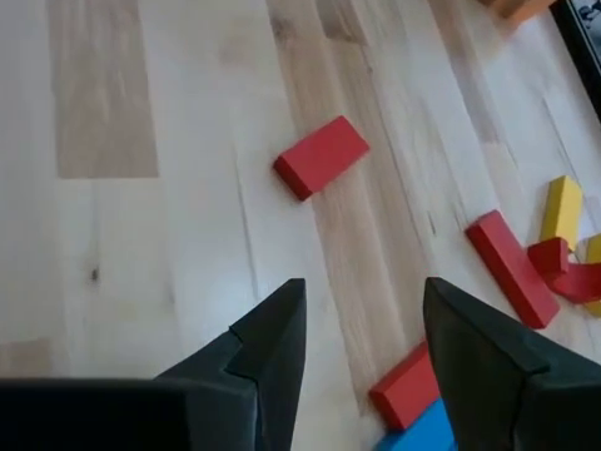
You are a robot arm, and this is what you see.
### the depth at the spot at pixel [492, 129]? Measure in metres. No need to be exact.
0.36 metres

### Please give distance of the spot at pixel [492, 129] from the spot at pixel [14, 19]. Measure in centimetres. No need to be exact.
35 centimetres

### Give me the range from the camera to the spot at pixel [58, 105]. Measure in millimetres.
211 millimetres

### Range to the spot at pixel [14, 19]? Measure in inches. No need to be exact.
9 inches

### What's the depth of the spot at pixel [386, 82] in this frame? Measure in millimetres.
322 millimetres

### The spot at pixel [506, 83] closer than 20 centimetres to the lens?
no

